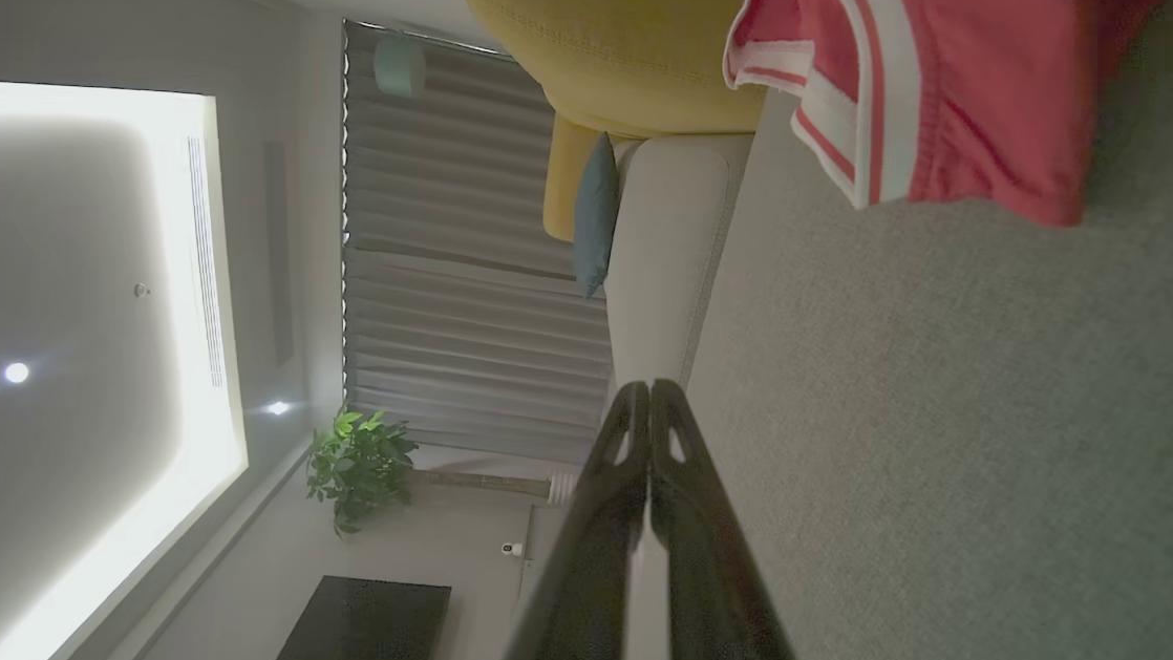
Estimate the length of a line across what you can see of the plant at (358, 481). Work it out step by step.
Physical span ≈ 74.4 cm
Edge pixels: (353, 533), (366, 420)
Span in pixels = sqrt((366 - 353)^2 + (533 - 420)^2) = 114 px
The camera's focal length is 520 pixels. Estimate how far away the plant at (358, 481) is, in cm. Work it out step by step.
Distance from the camera = focal length * physical span / span in pixels = 520 * 74.4 / 114 = 339.4 cm
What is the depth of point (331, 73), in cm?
328.0
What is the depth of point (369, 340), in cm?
398.9
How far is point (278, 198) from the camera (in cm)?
335.6
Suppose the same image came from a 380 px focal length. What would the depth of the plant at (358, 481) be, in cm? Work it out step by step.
Distance from the camera = focal length * physical span / span in pixels = 380 * 74.4 / 114 = 248.0 cm
